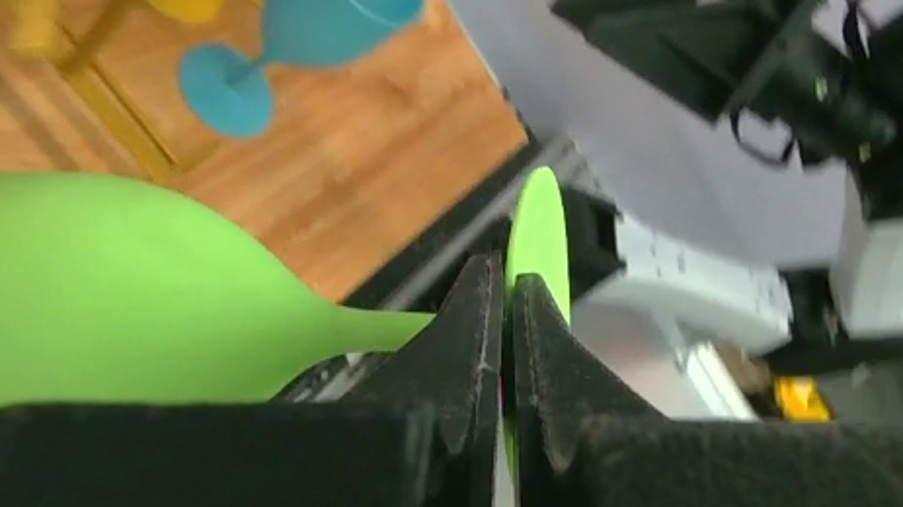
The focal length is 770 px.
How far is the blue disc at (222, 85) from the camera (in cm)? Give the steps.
Real span ~ 7.4 cm
Edge pixels: (188, 51), (264, 127)
Apparent span = sqrt((264 - 188)**2 + (127 - 51)**2) = 107 px
Distance = focal length * real span / apparent span = 770 * 7.4 / 107 = 53.3 cm
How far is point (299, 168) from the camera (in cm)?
57.4
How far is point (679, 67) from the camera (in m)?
0.387
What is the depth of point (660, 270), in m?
0.603
